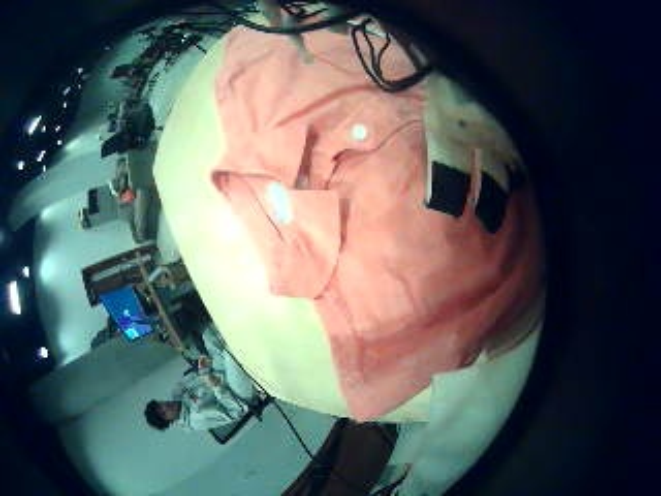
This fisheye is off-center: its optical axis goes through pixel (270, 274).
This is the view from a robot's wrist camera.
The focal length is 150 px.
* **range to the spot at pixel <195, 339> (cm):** 179.7
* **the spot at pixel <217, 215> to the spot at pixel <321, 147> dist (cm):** 17.1
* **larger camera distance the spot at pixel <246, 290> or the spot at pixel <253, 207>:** spot at pixel <246, 290>
